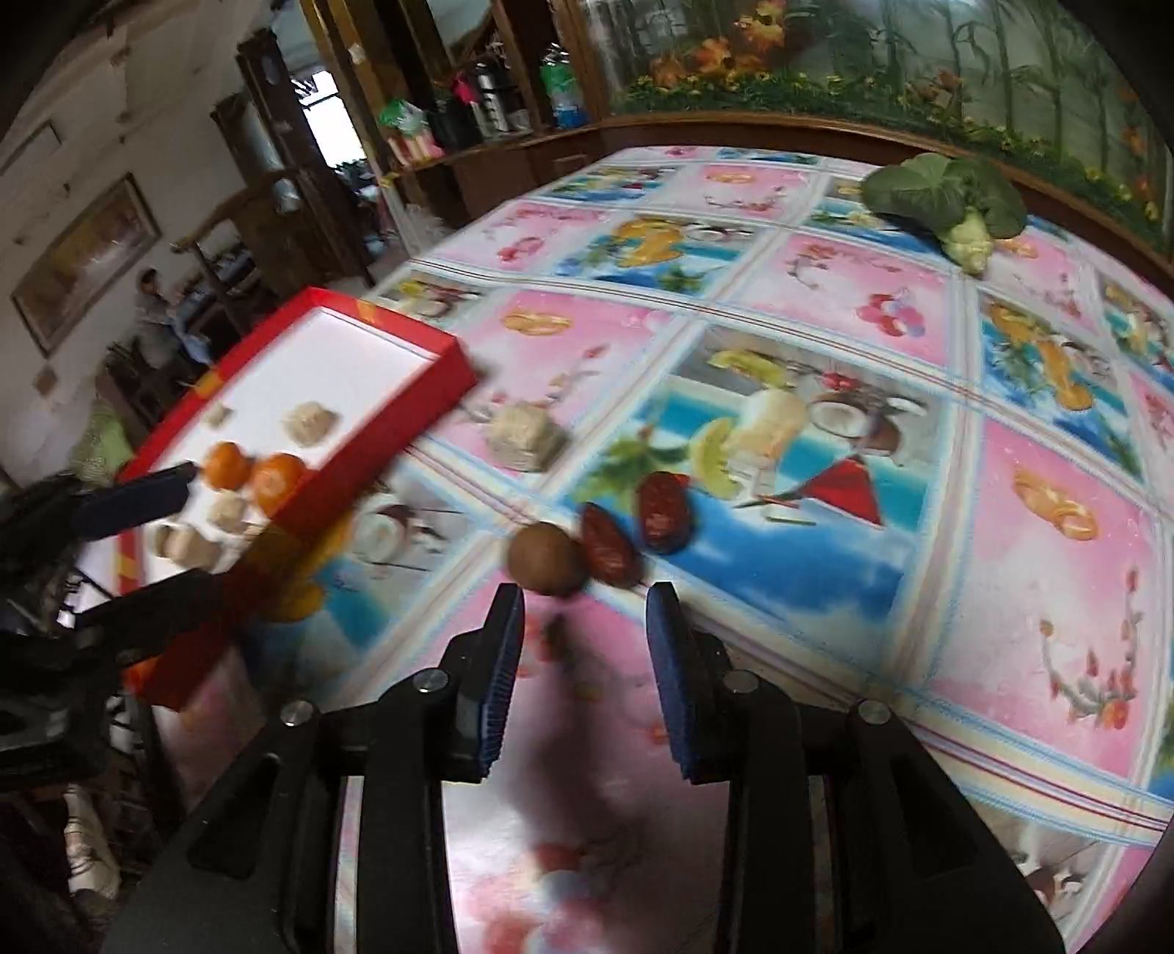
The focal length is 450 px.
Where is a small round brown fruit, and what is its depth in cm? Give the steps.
Location: (544, 561)
Edge pixels: (509, 546), (586, 572)
Span in pixels = √((586 − 509)² + (572 − 546)²) = 81 px
True span ≈ 2.5 cm
Depth = focal length × true span ÷ span in pixels = 450 × 2.5 ÷ 81 = 13.9 cm
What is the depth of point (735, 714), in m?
0.070
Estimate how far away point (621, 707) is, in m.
0.119
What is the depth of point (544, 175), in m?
1.223
